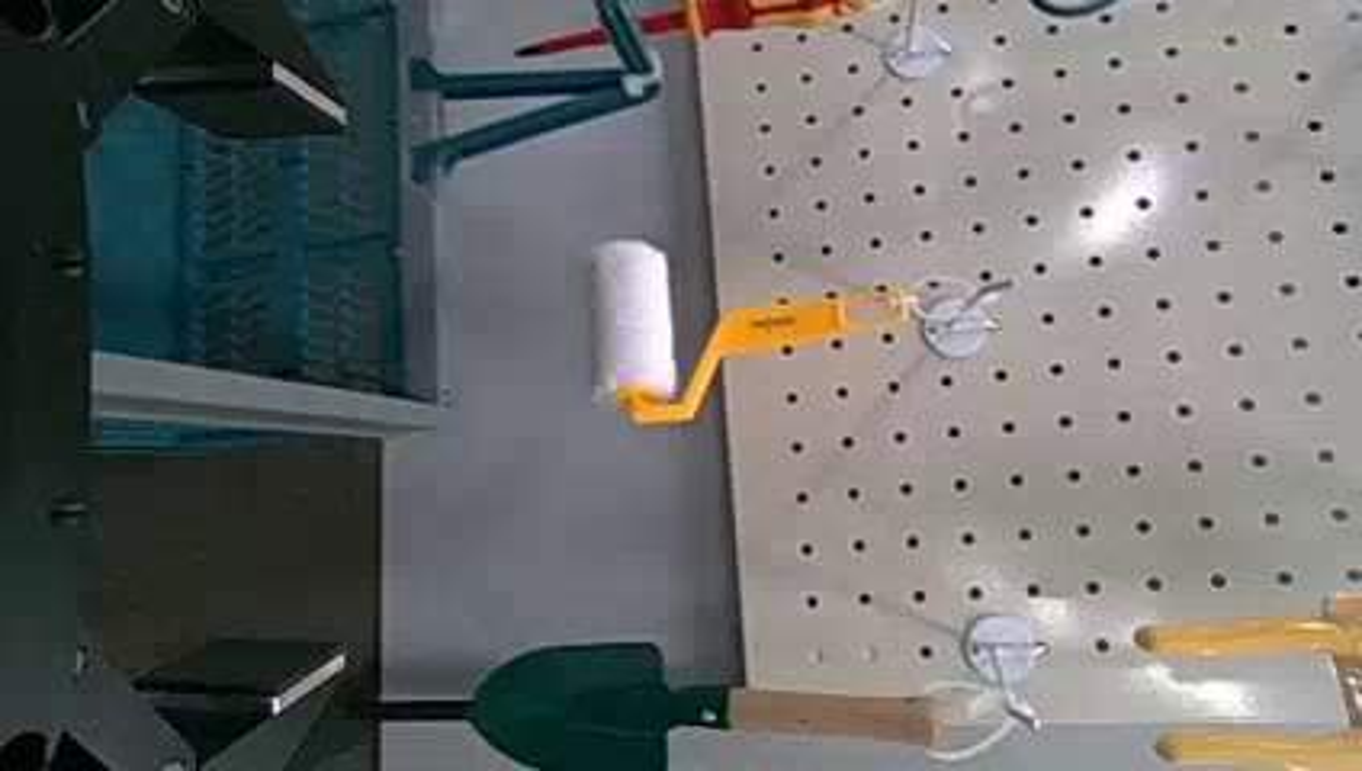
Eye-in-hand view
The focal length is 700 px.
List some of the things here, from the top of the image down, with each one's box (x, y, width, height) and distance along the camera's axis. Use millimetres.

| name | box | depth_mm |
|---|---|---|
| white pegboard | [700, 0, 662, 723] | 363 |
| teal metal bracket | [408, 0, 257, 183] | 306 |
| teal plastic crate | [87, 0, 318, 453] | 352 |
| white pegboard hook | [880, 0, 74, 80] | 423 |
| yellow paint roller | [594, 241, 321, 183] | 335 |
| white pegboard hook | [912, 276, 106, 84] | 392 |
| white pegboard hook | [964, 617, 86, 112] | 361 |

